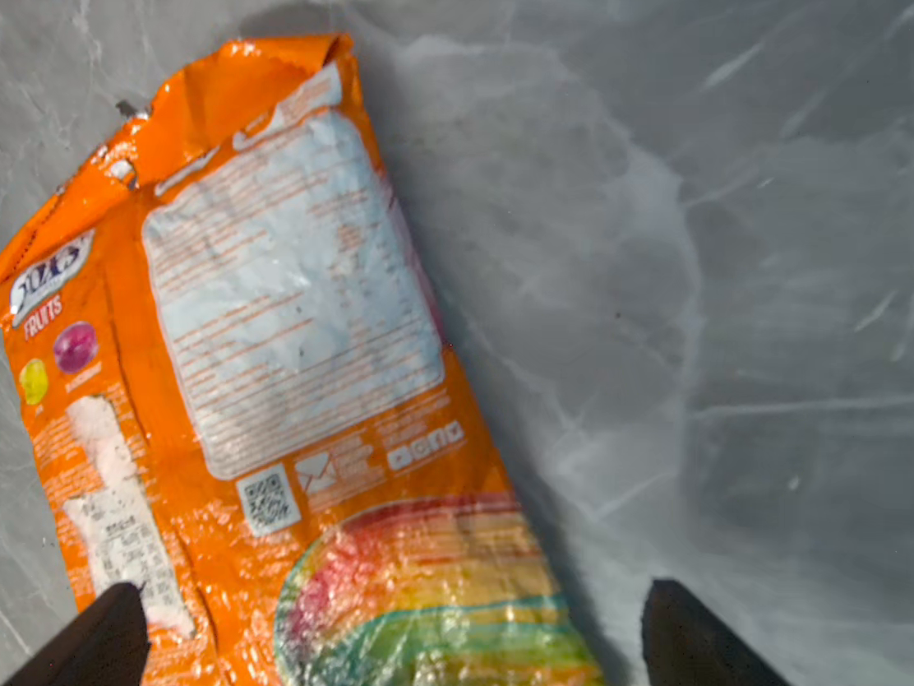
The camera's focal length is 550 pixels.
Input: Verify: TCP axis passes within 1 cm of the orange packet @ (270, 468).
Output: No.
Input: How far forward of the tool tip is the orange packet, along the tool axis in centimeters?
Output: Roughly 3.4 cm.
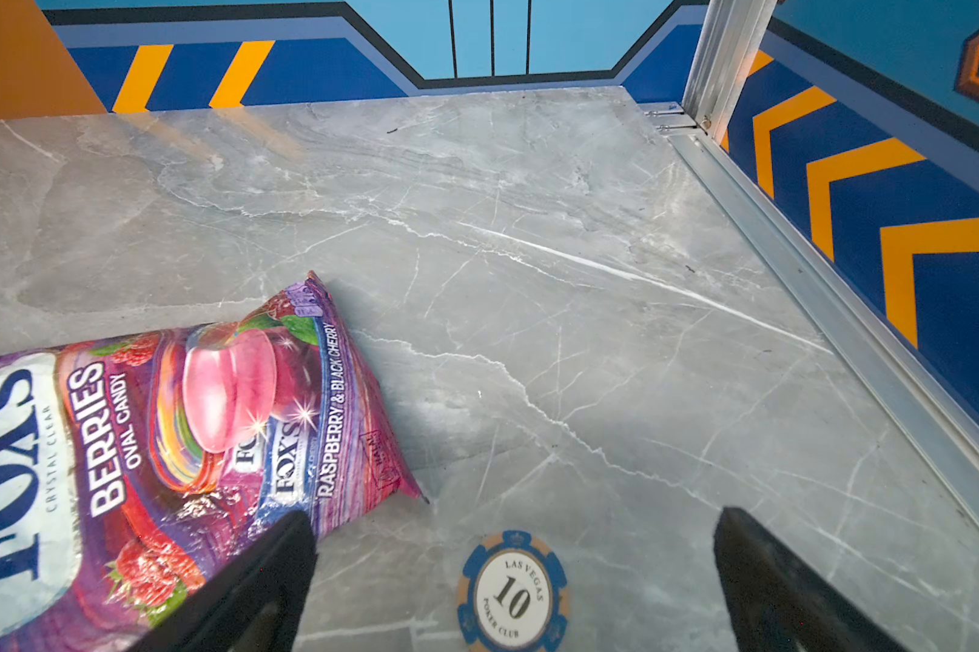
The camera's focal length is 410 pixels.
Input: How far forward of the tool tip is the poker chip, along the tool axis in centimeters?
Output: Roughly 2.7 cm.
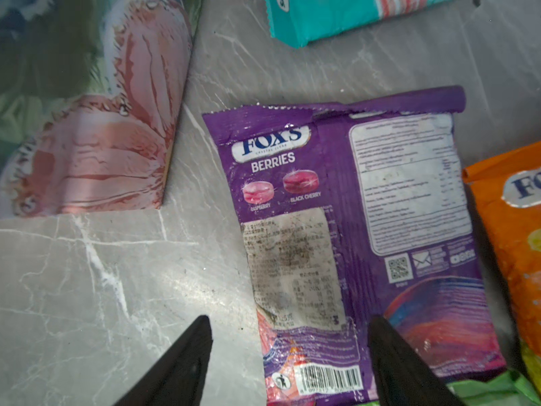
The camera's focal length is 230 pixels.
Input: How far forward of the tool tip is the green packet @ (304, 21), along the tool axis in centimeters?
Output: Roughly 8.6 cm.
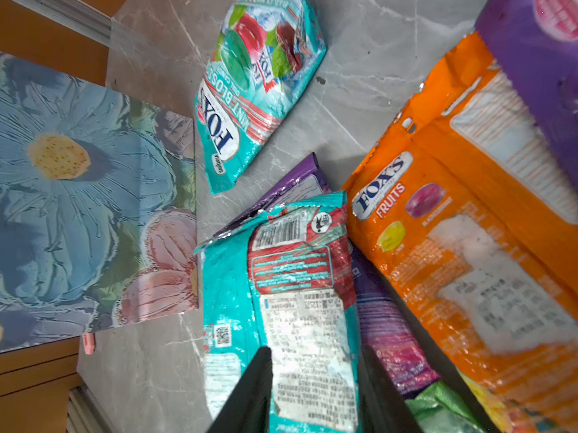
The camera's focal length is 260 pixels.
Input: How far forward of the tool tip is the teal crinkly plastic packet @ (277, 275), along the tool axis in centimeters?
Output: Roughly 4.7 cm.
